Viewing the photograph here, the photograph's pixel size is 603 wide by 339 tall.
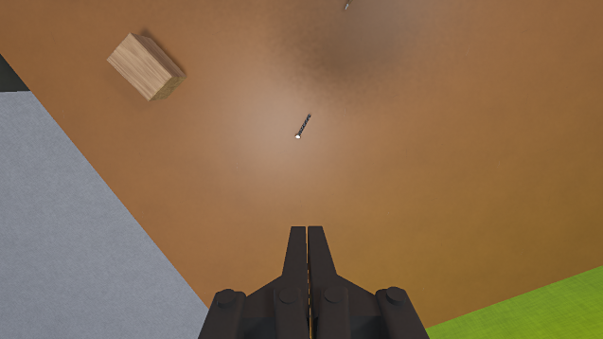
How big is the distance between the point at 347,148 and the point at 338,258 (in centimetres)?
19.2

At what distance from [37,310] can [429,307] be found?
79.86 inches

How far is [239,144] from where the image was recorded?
0.37 metres

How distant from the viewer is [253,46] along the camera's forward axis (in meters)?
0.33

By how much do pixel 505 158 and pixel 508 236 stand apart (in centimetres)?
13.8

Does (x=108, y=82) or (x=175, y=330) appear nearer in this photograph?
(x=108, y=82)

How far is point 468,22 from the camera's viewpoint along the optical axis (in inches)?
12.67

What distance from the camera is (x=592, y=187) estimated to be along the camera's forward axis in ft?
1.30

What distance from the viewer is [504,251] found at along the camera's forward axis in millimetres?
434

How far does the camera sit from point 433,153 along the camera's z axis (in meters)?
0.38

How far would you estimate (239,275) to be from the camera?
1.459 ft

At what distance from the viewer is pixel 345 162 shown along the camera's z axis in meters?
0.38

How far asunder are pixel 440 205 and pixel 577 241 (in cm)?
24.9

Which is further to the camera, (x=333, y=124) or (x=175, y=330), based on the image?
(x=175, y=330)

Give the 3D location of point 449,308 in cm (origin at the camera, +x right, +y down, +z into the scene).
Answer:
(27.0, 25.3, 47.3)

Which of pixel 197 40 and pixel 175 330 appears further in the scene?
pixel 175 330

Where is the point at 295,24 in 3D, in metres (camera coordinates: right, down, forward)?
(-0.007, -0.180, 0.321)
